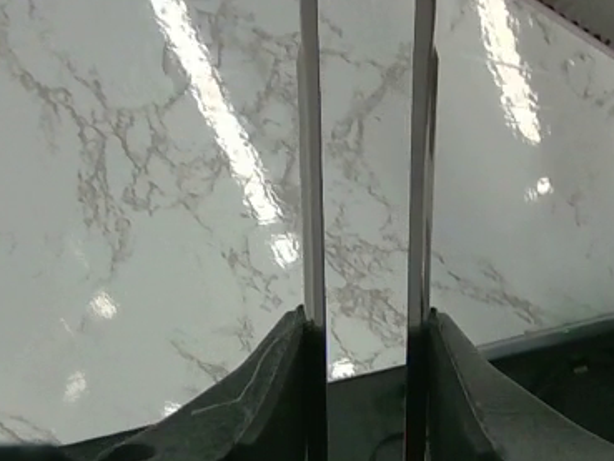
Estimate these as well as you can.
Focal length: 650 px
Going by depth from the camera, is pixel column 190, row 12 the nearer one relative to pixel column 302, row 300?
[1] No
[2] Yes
2

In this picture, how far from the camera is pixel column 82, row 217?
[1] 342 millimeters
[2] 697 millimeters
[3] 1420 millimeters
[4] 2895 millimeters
1

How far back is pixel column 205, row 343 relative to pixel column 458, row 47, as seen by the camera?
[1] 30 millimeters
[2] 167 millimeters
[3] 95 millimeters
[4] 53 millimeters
3

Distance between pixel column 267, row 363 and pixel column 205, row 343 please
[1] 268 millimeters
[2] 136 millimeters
1

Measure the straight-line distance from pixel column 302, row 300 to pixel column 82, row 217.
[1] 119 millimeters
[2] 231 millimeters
1

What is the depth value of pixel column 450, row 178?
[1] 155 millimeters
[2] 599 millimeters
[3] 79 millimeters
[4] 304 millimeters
4

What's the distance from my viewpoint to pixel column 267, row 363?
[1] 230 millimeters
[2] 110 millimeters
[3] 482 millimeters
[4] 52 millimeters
2

